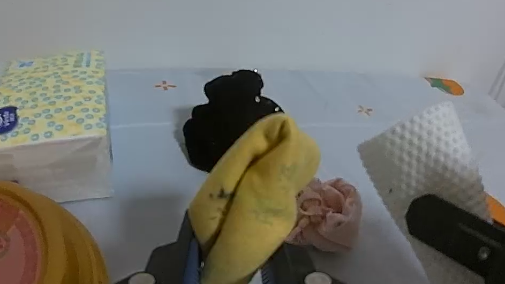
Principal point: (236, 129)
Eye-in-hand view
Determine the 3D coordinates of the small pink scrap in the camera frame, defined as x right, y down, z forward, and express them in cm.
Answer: (5.8, 4.1, 17.9)
